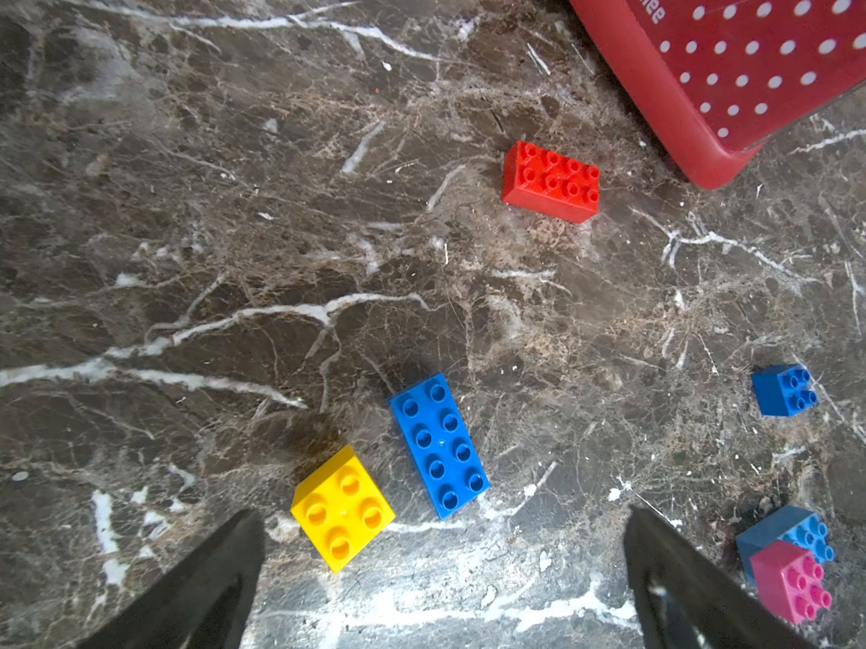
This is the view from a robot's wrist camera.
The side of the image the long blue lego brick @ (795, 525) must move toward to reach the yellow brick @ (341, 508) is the left.
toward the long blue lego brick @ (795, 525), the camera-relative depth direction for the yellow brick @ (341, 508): farther
